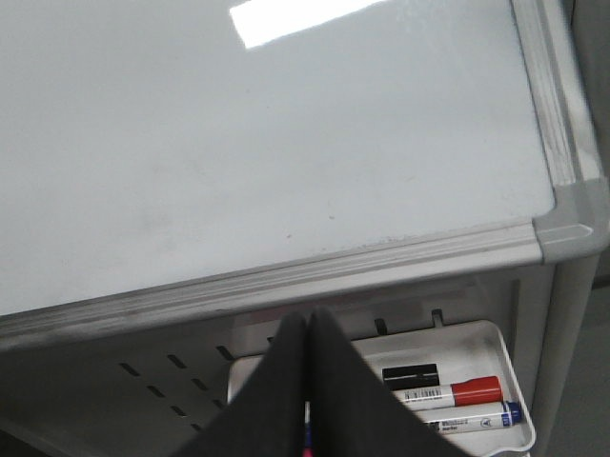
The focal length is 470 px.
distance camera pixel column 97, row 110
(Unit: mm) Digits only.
239
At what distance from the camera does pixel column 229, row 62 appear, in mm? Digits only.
230
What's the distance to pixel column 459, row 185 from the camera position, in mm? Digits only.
208
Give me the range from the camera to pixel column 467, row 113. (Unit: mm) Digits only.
209
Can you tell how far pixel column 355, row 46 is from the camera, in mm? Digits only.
220
